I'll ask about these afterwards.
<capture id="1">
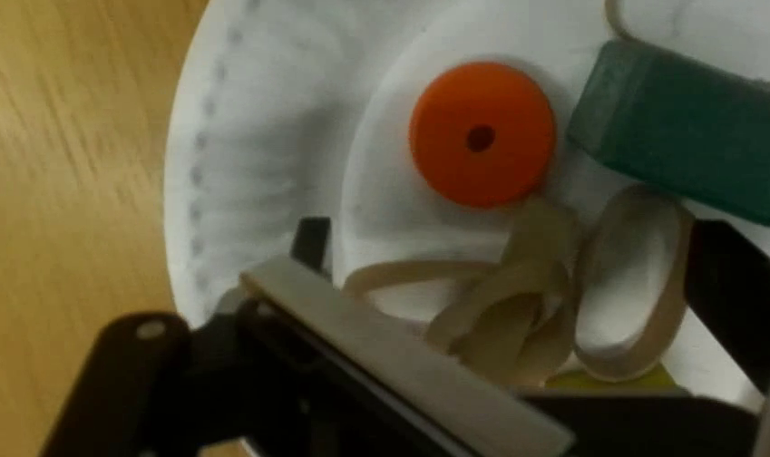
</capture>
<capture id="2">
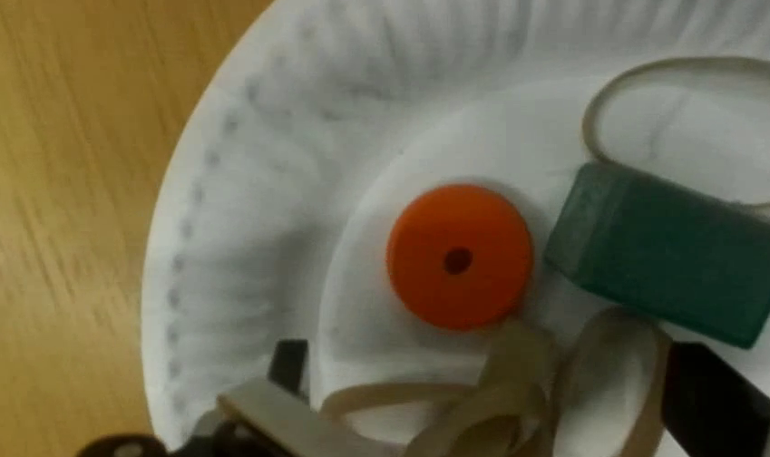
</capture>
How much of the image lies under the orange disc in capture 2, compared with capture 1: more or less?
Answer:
Less
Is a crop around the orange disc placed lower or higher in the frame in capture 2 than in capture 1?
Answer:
Lower
